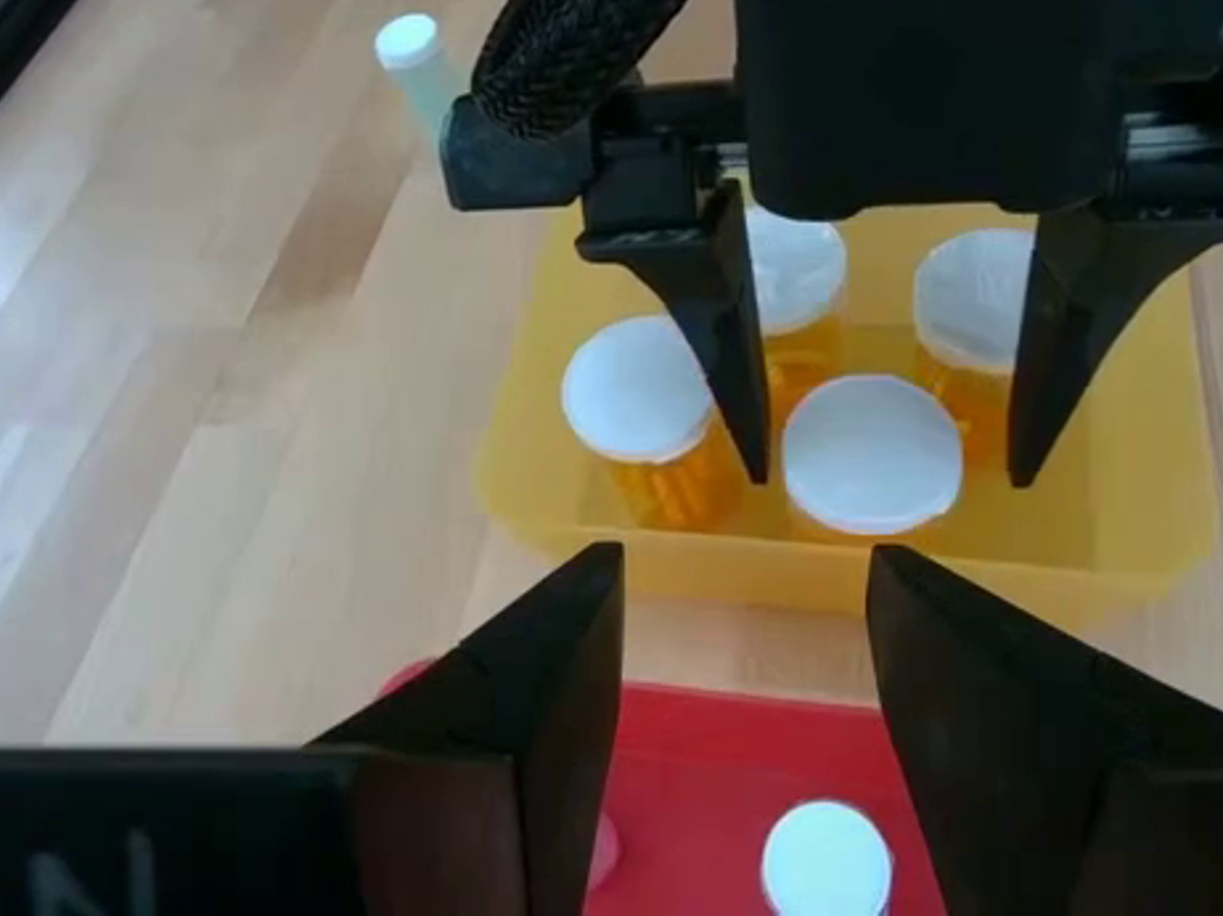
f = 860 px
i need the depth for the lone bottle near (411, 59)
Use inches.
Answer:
14 inches.
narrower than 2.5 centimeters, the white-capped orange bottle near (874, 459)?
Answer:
No.
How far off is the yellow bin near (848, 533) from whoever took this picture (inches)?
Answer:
8 inches.
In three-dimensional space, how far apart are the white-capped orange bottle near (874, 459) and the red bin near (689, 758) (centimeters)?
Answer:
11 centimeters.
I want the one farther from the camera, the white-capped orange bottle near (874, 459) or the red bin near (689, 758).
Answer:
The red bin.
